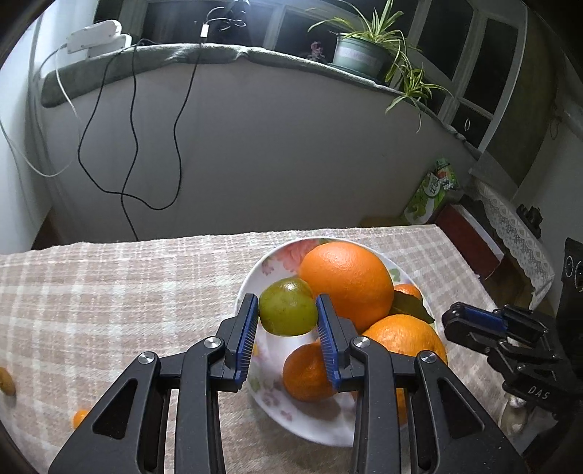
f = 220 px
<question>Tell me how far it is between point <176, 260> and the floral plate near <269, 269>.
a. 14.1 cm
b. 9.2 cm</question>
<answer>b. 9.2 cm</answer>
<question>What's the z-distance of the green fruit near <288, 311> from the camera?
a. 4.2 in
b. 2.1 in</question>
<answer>a. 4.2 in</answer>
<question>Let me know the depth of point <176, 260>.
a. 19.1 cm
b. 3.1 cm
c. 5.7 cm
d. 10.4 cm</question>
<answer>a. 19.1 cm</answer>
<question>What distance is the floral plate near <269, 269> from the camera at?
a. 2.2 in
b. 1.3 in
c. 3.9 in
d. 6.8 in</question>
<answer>d. 6.8 in</answer>
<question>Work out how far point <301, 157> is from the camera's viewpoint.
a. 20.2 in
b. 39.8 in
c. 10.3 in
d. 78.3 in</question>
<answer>a. 20.2 in</answer>
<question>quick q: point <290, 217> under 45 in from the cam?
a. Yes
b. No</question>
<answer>a. Yes</answer>
